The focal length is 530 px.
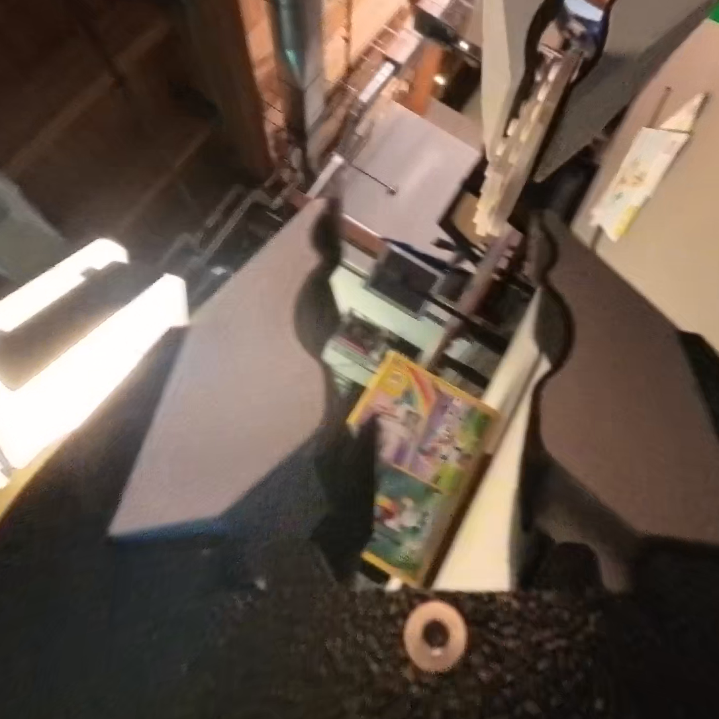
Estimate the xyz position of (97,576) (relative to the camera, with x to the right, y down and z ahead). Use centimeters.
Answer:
(-2.7, 2.2, 6.7)

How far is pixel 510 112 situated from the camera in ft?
0.451

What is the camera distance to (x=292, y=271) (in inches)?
4.20

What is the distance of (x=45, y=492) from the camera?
0.249 feet

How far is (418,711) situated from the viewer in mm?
51

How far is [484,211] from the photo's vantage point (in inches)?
5.30

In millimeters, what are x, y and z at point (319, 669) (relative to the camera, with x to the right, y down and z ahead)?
(-3, 26, 54)

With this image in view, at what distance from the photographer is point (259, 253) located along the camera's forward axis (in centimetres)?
11.3

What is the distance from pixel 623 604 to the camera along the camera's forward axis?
5.4 cm

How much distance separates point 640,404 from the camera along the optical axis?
0.249ft

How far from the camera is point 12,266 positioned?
3077mm
